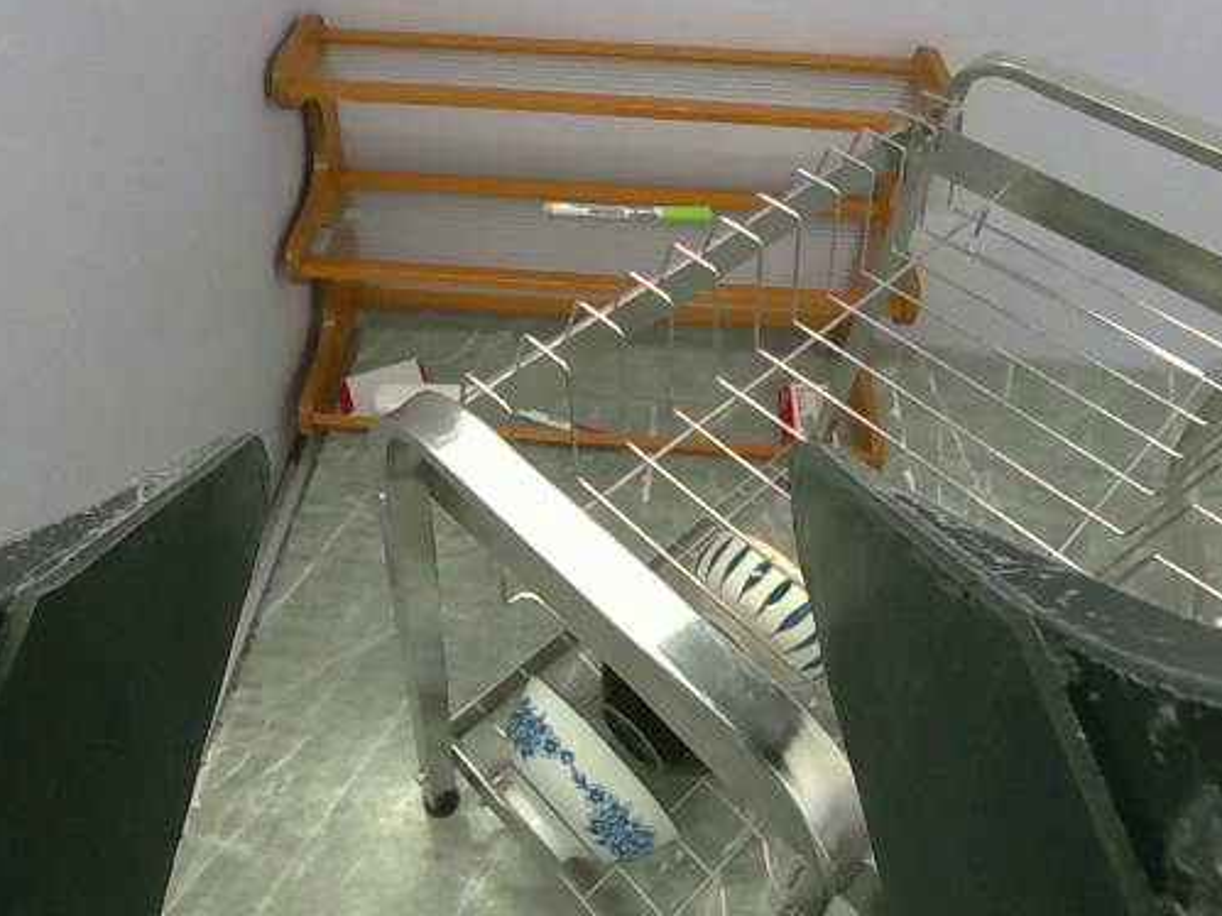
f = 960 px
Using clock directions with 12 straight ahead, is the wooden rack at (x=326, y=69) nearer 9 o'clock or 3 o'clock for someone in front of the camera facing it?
3 o'clock
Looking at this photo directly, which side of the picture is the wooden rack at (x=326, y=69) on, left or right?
left
